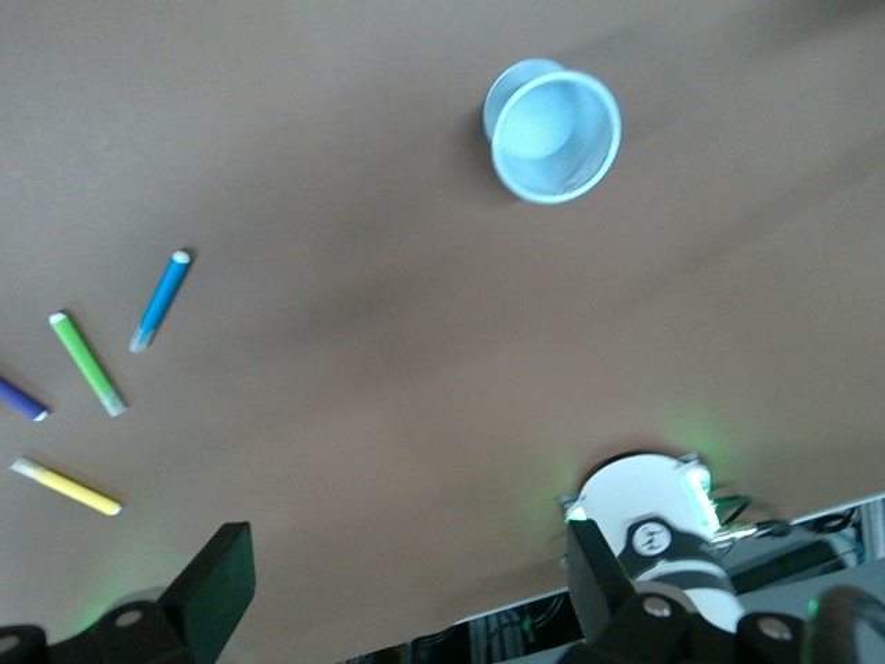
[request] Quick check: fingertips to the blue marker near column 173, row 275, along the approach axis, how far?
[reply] Around 36.5 centimetres to go.
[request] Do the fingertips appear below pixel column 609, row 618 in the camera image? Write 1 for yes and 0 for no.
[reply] 0.
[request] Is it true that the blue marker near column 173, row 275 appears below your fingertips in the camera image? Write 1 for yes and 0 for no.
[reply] 0.
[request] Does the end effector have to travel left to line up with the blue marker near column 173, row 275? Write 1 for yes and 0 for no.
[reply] 1
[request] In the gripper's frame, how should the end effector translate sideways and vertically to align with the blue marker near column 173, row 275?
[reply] Move 24.9 centimetres left and 7.5 centimetres up.
